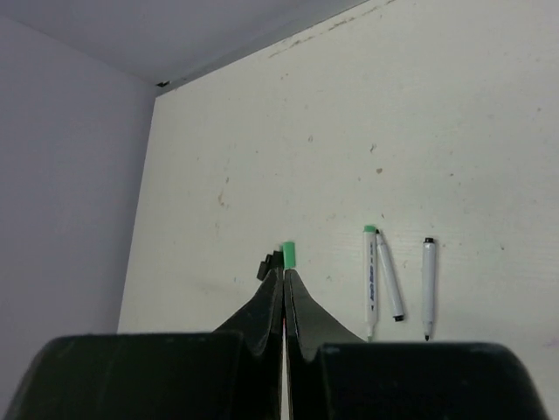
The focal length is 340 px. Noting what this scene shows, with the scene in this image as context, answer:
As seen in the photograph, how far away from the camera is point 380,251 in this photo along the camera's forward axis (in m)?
0.327

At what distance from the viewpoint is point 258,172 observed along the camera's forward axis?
480 mm

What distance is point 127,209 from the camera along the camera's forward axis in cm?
75.6

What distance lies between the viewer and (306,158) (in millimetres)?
423

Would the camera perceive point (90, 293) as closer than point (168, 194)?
No

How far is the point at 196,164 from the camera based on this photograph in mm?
597

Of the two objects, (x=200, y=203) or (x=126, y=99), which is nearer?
(x=200, y=203)

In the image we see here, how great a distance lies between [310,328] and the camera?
0.086 meters

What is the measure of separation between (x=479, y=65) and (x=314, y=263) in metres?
0.248

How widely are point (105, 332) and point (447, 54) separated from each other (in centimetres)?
78.7

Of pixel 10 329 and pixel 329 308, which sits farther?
pixel 10 329

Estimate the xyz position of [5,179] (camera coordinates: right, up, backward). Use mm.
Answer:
(-498, 63, -602)

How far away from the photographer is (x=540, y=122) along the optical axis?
0.263 m

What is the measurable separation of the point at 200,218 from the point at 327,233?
25.8 centimetres

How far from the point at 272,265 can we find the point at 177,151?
1.165 ft

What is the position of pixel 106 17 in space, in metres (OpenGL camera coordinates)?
(-0.294, 0.321, -0.553)

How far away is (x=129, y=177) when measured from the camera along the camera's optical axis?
2.485ft

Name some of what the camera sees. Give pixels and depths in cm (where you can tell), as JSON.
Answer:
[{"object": "black-ended pen", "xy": [428, 289], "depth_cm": 29.4}, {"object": "green cap", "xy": [286, 254], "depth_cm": 40.5}, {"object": "black cap", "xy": [266, 263]}, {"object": "green-ended pen", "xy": [369, 280], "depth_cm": 32.8}]
